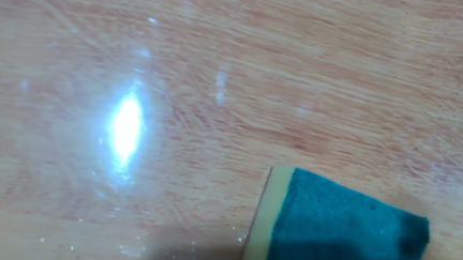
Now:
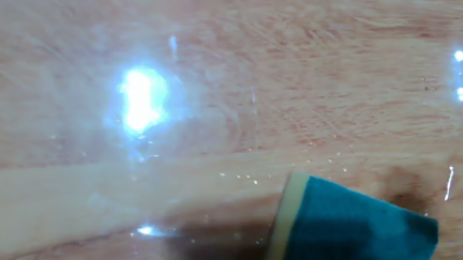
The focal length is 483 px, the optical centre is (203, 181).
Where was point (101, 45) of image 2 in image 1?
out of view
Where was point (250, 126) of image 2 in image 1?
[87, 194]
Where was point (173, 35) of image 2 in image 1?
[25, 77]
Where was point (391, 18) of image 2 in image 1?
[267, 119]
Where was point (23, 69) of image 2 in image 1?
out of view
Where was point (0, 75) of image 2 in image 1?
out of view
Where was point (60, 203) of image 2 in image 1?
out of view
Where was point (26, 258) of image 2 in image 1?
out of view
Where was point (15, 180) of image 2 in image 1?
out of view
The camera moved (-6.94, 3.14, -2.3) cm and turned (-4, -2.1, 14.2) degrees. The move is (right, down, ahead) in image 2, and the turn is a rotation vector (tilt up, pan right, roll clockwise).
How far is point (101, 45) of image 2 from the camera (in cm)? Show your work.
Same point in image 1: out of view, so can't triangulate
Depth by eye ≈ 24.4 cm
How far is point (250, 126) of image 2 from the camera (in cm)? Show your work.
Same point in image 1: (87, 194)
Lens distortion: small
Without the rotation = (87, 194) rotated by (4, 2.1, -14.2) degrees = (108, 186)
Disparity in x = 108 − 250 = -142 px
Pixels from centre = 108 − 203 = -95 px
Depth = (focal length × move right − pixels from centre × move ahead) / disparity = (483 × (-6.94) − (-95) × (-2.3)) / (-142) = (-3352.02 − 218.5) / (-142) = -3570.52 / (-142) = 25.1 cm
